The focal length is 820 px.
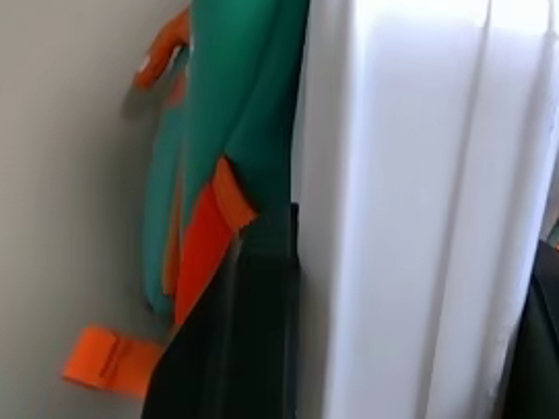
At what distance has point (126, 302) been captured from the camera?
373mm

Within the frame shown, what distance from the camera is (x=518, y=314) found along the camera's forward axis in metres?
0.101

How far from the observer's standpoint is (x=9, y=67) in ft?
1.510

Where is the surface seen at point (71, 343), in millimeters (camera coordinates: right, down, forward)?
(-89, 57, 355)

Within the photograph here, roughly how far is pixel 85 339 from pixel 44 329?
20 mm

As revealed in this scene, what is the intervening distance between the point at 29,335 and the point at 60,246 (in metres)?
0.048

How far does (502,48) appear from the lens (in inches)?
3.38

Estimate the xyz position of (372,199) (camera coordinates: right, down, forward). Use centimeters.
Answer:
(1.1, -0.1, 9.3)

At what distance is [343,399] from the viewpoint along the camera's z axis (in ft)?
0.342

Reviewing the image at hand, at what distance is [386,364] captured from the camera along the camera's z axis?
102 mm

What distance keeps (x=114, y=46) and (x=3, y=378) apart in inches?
8.76

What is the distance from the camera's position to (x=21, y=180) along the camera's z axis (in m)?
0.408

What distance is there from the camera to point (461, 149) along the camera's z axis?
0.297 ft

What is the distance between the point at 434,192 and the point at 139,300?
297 millimetres

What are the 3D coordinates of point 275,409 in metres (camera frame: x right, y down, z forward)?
(0.000, 0.020, 0.084)

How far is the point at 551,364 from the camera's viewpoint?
94 millimetres

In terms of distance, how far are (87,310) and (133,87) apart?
0.494ft
